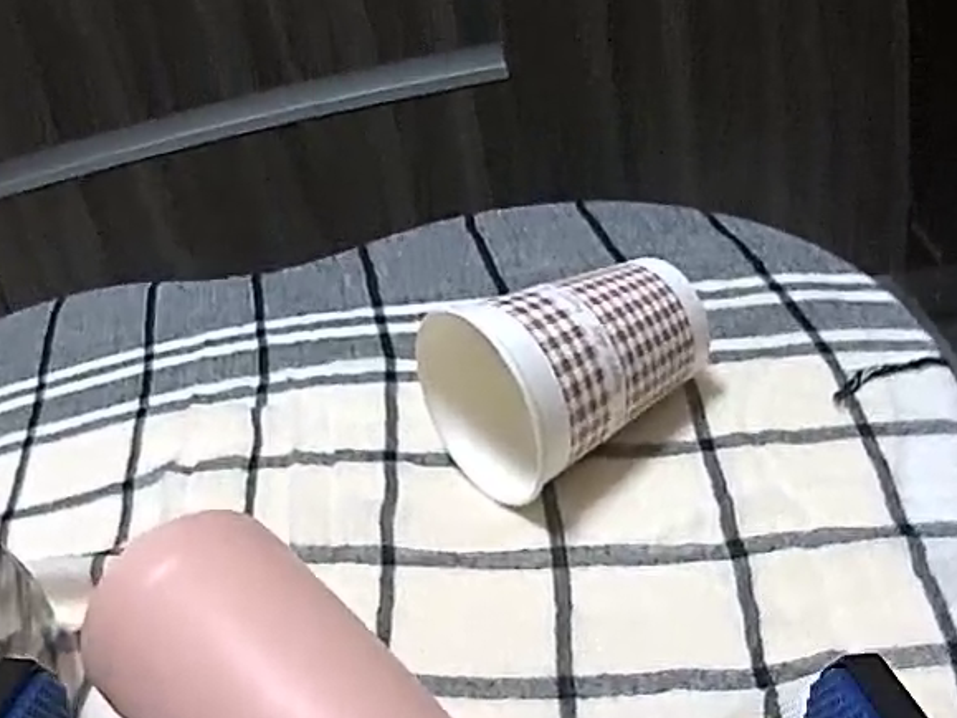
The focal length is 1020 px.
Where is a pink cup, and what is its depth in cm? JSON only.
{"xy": [260, 690], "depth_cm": 24.4}
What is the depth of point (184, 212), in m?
1.02
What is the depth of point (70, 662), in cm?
34.0
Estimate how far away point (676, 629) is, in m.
0.30
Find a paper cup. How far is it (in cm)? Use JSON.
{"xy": [536, 378], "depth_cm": 32.8}
